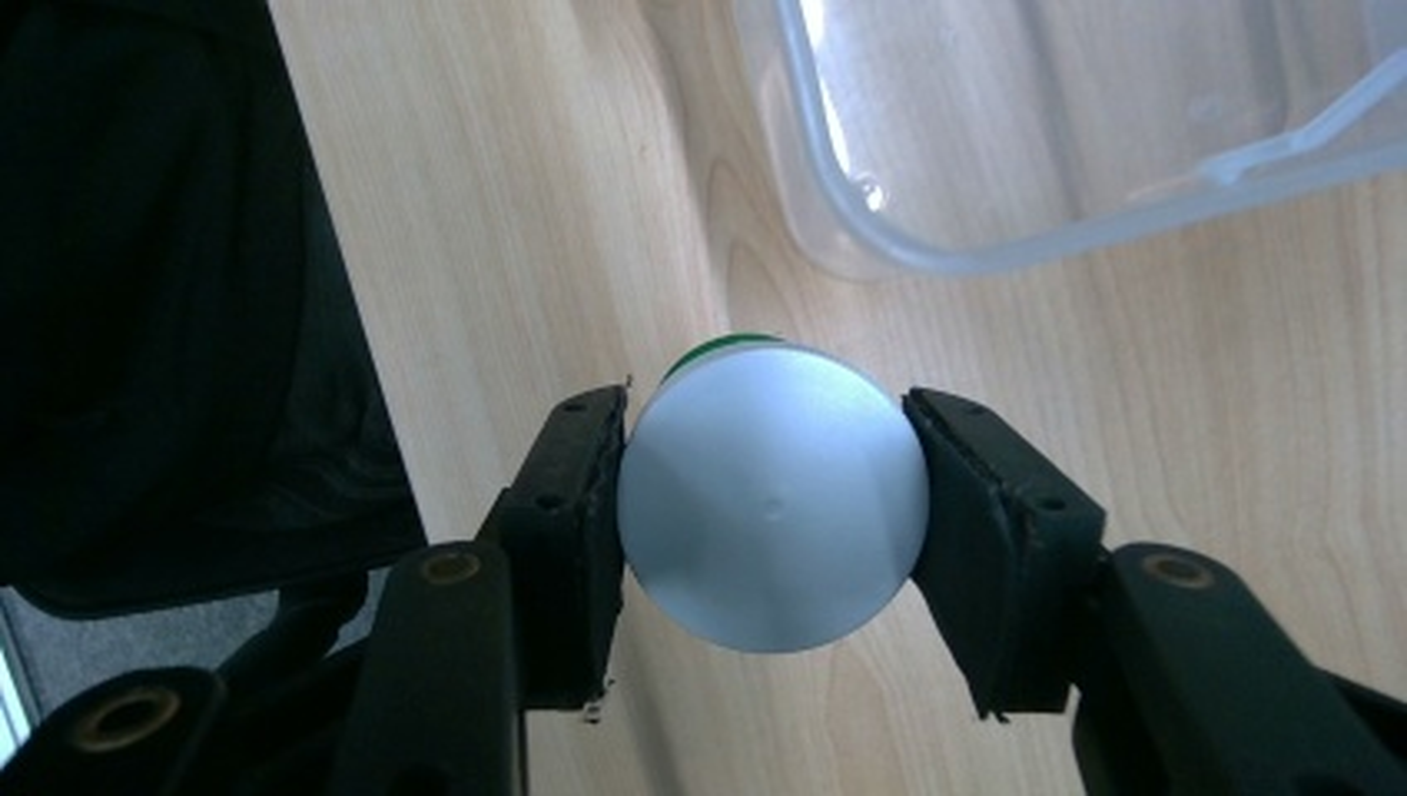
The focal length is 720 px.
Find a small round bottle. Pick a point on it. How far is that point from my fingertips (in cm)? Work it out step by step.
Where the fingertips would meet: at (758, 453), depth ≈ 11.2 cm
Small round bottle: at (771, 512), depth ≈ 8.9 cm
Forward = object depth - fingertip depth = 8.9 - 11.2 = -2.3 cm
Right of the fingertips ≈ 0.0 cm
Down from the fingertips ≈ 0.6 cm
Distance = sqrt(forward^2 + right^2 + down^2) = sqrt((-2.3)^2 + 0.0^2 + 0.6^2) = 2.4 cm
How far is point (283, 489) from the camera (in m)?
0.393
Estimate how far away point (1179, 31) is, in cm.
24.1
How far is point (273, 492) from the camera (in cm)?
39.4
